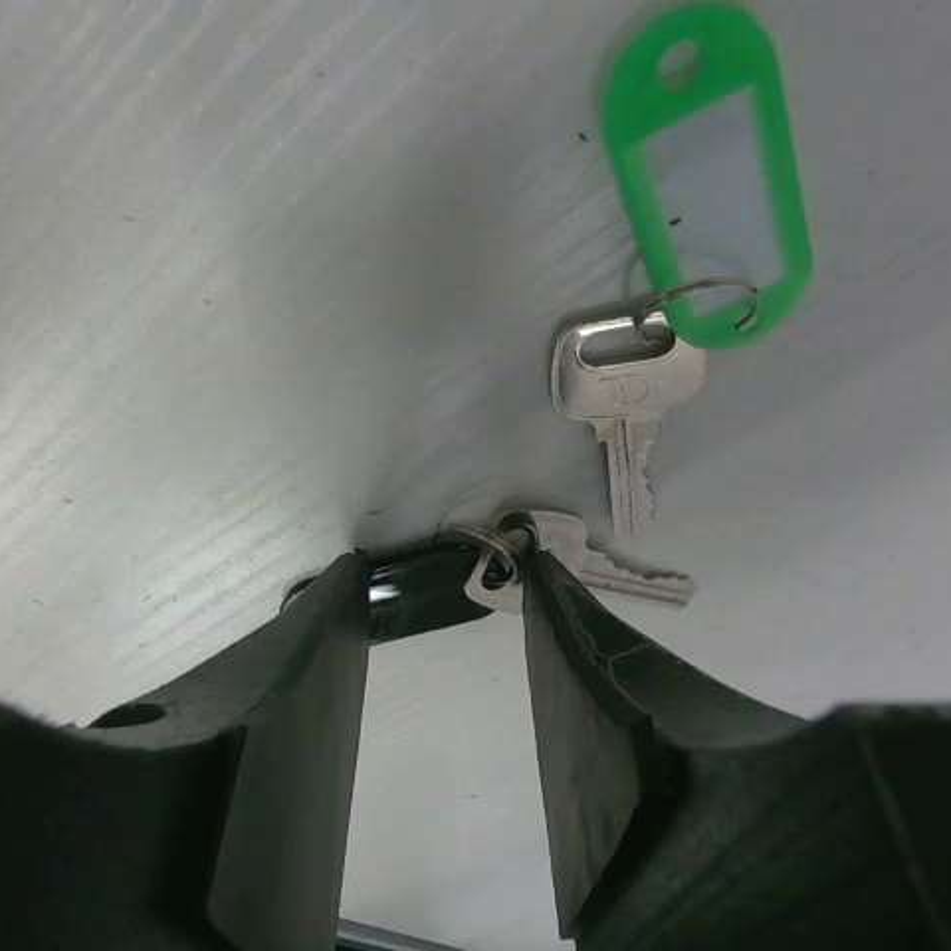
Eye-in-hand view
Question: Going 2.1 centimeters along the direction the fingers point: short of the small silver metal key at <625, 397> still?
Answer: no

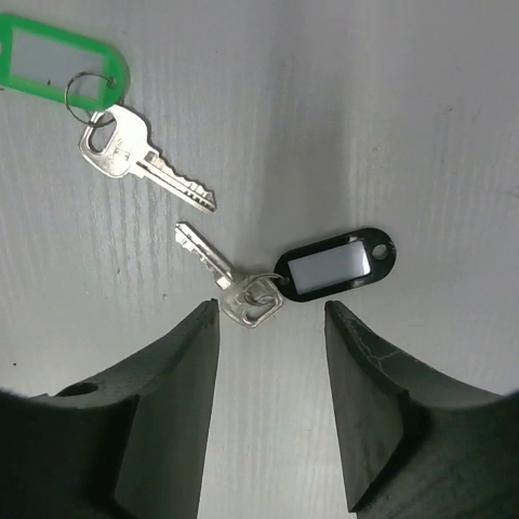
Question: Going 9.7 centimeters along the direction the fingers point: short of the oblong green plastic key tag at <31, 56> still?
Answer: no

